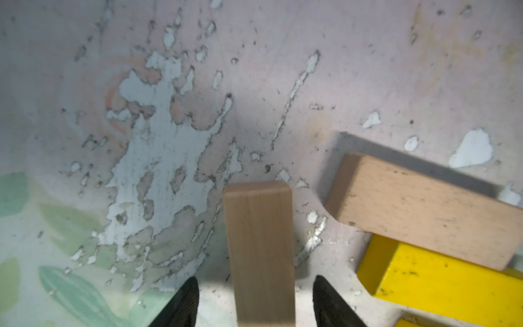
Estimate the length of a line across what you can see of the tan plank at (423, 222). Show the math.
True size ≈ 2.9 cm
Opposite edges: (416, 245), (438, 180)
Size in the image = √((438 − 416)² + (245 − 180)²) = 69 px
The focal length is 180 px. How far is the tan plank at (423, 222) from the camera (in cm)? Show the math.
Distance from the camera = focal length × true size / size in the image = 180 × 2.9 / 69 = 7.6 cm
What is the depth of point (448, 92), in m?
0.081
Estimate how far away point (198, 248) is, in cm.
9.3
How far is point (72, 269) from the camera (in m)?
0.093
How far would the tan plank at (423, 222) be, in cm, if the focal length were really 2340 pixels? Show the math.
Distance from the camera = focal length × true size / size in the image = 2340 × 2.9 / 69 = 98.3 cm
